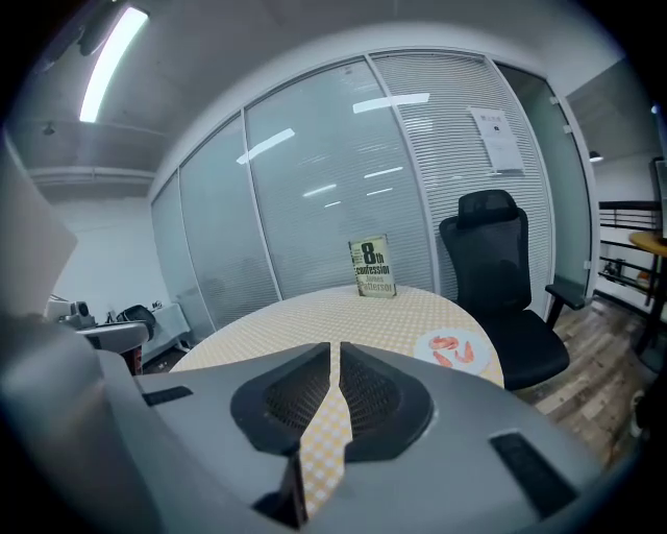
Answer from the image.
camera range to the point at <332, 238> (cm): 96.4
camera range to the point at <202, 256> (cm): 128.0
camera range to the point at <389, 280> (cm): 57.7
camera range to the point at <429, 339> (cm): 30.4
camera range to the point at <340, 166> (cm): 85.7
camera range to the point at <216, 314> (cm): 140.6
